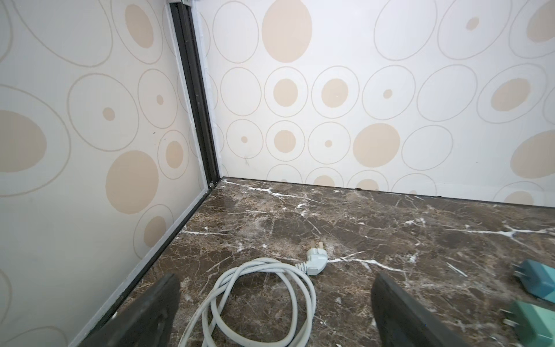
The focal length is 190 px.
How far apart, point to point, are the spot at (217, 229) and the spot at (127, 193)? Answer in cm. Use a full sentence.
Answer:
The distance from the spot at (217, 229) to the spot at (127, 193) is 16.5 centimetres.
How far apart, point to point, are the spot at (208, 311) and the spot at (75, 260)? Answer in cm. Use a full sentence.
Answer:
The distance from the spot at (208, 311) to the spot at (75, 260) is 19.4 centimetres.
How far apart, point to point, are the spot at (84, 69) and the spot at (230, 296)? Answer in cm. Use a full sentence.
Answer:
The distance from the spot at (84, 69) to the spot at (230, 296) is 34.9 centimetres.
Under 30 centimetres from the camera, the spot at (212, 40)? Return a boolean.
Answer:
False
Which one is less deep in the scene, the spot at (230, 296) or the spot at (127, 193)? Use a full sentence.
Answer:
Out of the spot at (230, 296) and the spot at (127, 193), closest to the camera is the spot at (230, 296).
What's the camera depth reading for the spot at (217, 229)? Answer in cm. Use a full sentence.
Answer:
The distance from the camera to the spot at (217, 229) is 38.0 centimetres.
i need the depth for the spot at (208, 311)
Answer in cm. Use a full sentence.
Answer:
From the lens, the spot at (208, 311) is about 25.6 centimetres away.
Find the distance between the spot at (84, 69) and the camera. Answer in cm. Use a full sentence.
Answer:
The distance between the camera and the spot at (84, 69) comes out to 25.9 centimetres.
